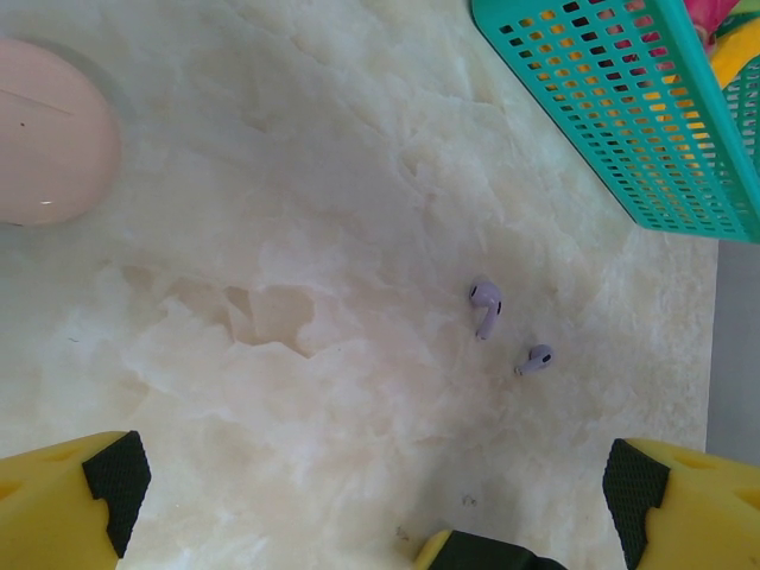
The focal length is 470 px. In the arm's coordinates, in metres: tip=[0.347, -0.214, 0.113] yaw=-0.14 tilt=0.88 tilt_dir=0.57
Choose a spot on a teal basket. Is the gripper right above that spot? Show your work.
Teal basket: pixel (619, 70)
Going straight down, the gripper lands at: (189, 398)
Gap right in the picture ≈ 0.202 m
Gap up in the picture ≈ 0.169 m
Picture right, in the arm's axes = (cos(yaw), sin(yaw)) = (cos(-0.14), sin(-0.14)) = (0.990, -0.140)
Picture up, in the arm's axes = (-sin(yaw), cos(yaw)) = (0.140, 0.990)
Move = gap right × picture right + gap up × picture up = 0.202 × (0.990, -0.140) + 0.169 × (0.140, 0.990) = (0.224, 0.139) m
Target = tip + move = (0.347, -0.214) + (0.224, 0.139) = (0.571, -0.075) m
Length of the move = √(0.224² + 0.139²) = 0.264 m
Lined up (within 0.02 m)? 0.264 ≥ 0.02, so no
